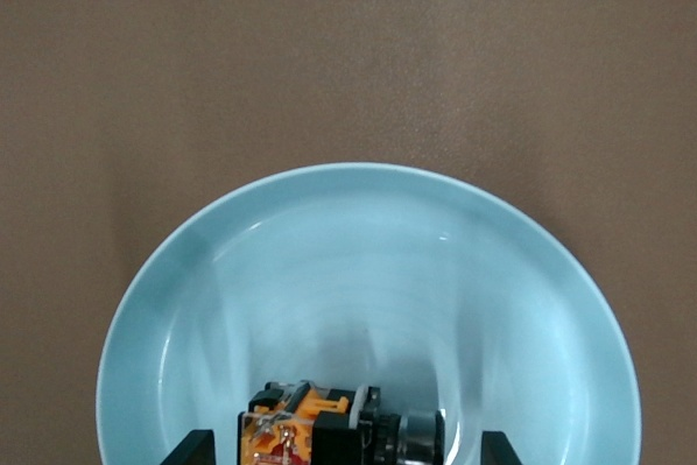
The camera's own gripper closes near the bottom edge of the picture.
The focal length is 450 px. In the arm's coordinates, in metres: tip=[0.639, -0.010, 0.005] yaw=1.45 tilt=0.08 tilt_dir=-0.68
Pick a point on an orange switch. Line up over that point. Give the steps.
Orange switch: pixel (338, 457)
Spot straight below the gripper: (348, 455)
Offset right in the picture ≈ -0.001 m
Offset up in the picture ≈ 0.010 m
Picture right, in the arm's axes = (cos(yaw), sin(yaw)) = (cos(1.45), sin(1.45)) = (0.121, 0.993)
Picture up, in the arm's axes = (-sin(yaw), cos(yaw)) = (-0.993, 0.121)
Move = offset right * picture right + offset up * picture up = -0.001 * (0.121, 0.993) + 0.010 * (-0.993, 0.121) = (-0.010, 0.000) m
Goal = tip + move = (0.639, -0.010) + (-0.010, 0.000) = (0.629, -0.010) m
Length of the move = sqrt((-0.010)^2 + 0.000^2) = 0.010 m
Lined up before the move (within 0.02 m)? 0.010 < 0.02, so yes
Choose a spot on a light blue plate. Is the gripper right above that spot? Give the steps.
Light blue plate: pixel (350, 256)
Spot straight below the gripper: (348, 455)
Offset right in the picture ≈ 0.001 m
Offset up in the picture ≈ 0.072 m
Picture right, in the arm's axes = (cos(yaw), sin(yaw)) = (cos(1.45), sin(1.45)) = (0.121, 0.993)
Picture up, in the arm's axes = (-sin(yaw), cos(yaw)) = (-0.993, 0.121)
Move = offset right * picture right + offset up * picture up = 0.001 * (0.121, 0.993) + 0.072 * (-0.993, 0.121) = (-0.071, 0.010) m
Goal = tip + move = (0.639, -0.010) + (-0.071, 0.010) = (0.568, 0.000) m
Length of the move = sqrt((-0.071)^2 + 0.010^2) = 0.072 m
Lined up (within 0.02 m)? 0.072 >= 0.02, so no
